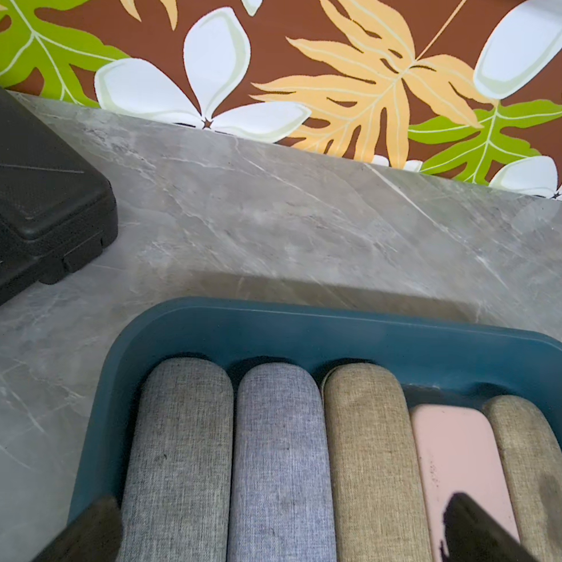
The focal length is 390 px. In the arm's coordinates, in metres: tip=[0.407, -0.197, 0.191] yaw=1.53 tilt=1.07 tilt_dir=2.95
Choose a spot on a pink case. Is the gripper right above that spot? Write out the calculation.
Pink case: at (453, 434)
Where the gripper would land: (211, 547)
Gap right in the image ≈ 0.168 m
Gap up in the image ≈ 0.068 m
Image right, in the arm's axes = (cos(yaw), sin(yaw)) = (cos(1.53), sin(1.53)) = (0.041, 0.999)
Image up, in the arm's axes = (-sin(yaw), cos(yaw)) = (-0.999, 0.041)
Move = gap right · image right + gap up · image up = 0.168 · (0.041, 0.999) + 0.068 · (-0.999, 0.041) = (-0.061, 0.171) m
Goal = tip + move = (0.407, -0.197) + (-0.061, 0.171) = (0.346, -0.026) m
Length of the move = √((-0.061)² + 0.171²) = 0.182 m
Lined up (within 0.02 m)? 0.182 ≥ 0.02, so no
